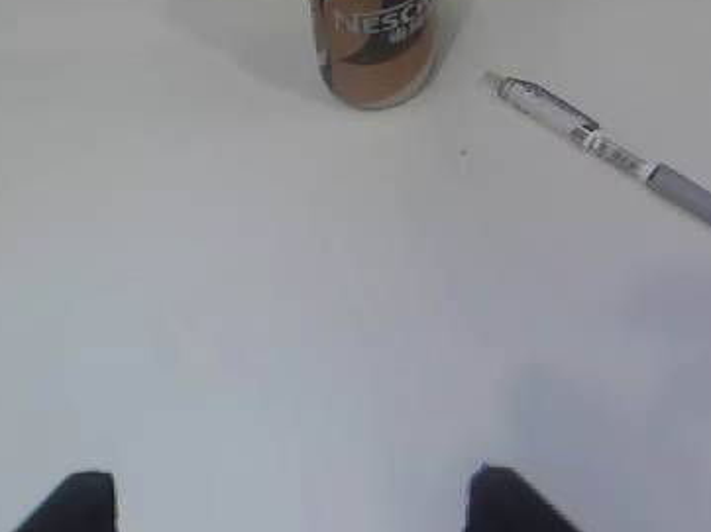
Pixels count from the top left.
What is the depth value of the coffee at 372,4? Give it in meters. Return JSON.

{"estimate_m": 0.417}

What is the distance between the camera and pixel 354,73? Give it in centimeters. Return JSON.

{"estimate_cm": 45.2}

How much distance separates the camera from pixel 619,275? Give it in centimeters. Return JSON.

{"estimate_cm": 42.2}

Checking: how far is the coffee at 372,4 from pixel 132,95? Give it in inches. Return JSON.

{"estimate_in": 5.8}

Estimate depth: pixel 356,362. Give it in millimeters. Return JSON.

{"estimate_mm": 410}

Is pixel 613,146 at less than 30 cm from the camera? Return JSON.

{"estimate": false}

